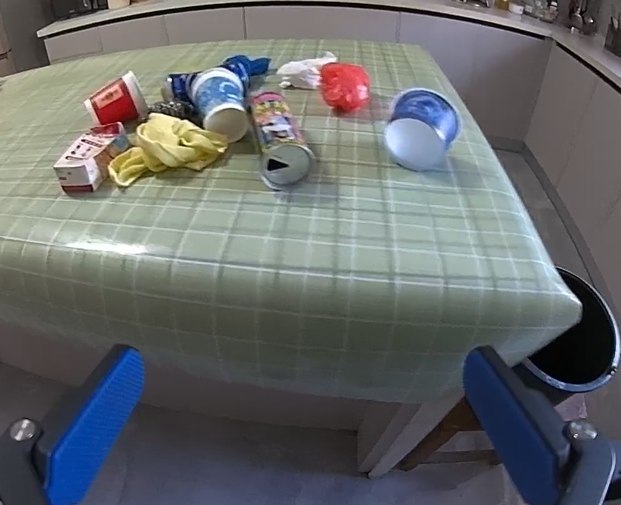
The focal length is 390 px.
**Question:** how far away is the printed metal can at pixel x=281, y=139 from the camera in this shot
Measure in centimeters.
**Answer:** 34.3 cm

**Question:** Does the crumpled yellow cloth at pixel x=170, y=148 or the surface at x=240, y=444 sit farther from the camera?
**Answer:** the surface at x=240, y=444

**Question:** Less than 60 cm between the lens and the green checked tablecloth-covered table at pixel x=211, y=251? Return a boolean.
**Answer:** true

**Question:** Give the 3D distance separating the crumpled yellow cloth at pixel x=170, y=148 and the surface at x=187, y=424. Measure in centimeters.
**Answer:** 90.0 cm

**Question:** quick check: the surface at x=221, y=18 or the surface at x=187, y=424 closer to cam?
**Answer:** the surface at x=187, y=424

